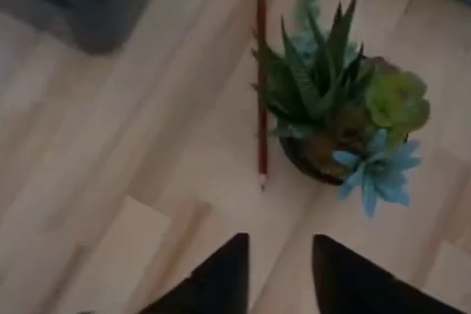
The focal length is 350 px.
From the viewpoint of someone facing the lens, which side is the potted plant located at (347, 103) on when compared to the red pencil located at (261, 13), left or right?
left

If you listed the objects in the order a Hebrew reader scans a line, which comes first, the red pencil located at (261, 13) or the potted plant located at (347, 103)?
the potted plant

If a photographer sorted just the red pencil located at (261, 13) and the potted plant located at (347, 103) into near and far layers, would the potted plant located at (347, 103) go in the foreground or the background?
the foreground

